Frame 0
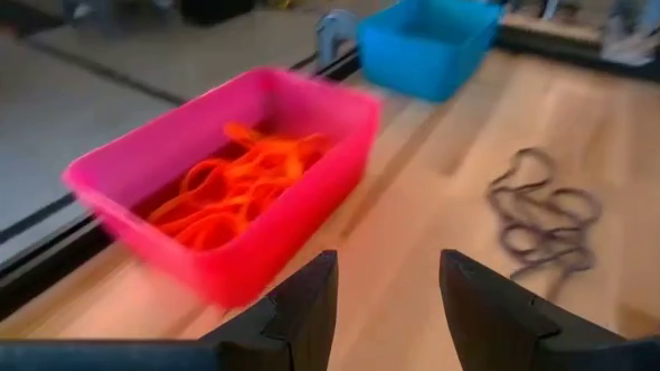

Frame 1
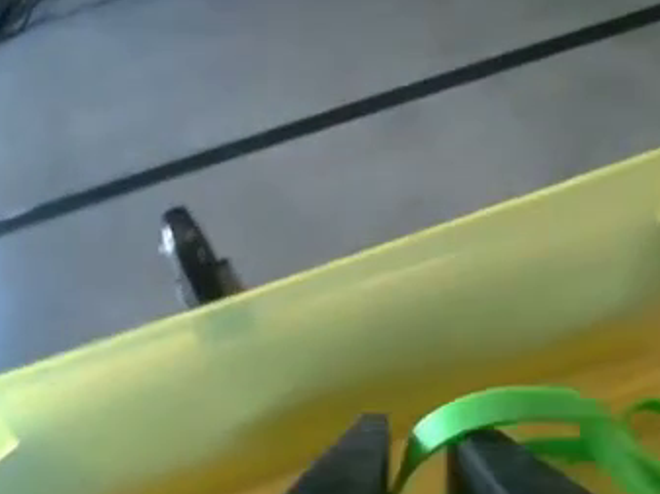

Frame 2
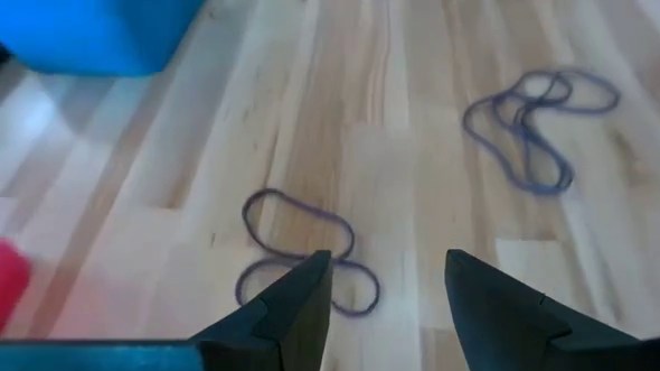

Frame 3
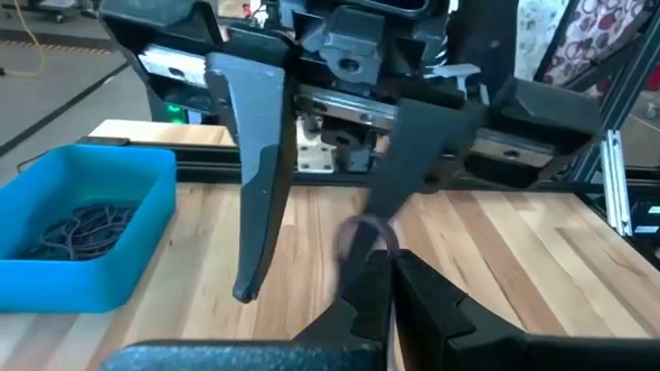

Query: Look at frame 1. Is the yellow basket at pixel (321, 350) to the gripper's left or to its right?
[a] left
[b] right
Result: [a] left
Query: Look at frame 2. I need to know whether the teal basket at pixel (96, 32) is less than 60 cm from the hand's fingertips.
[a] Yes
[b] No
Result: [a] Yes
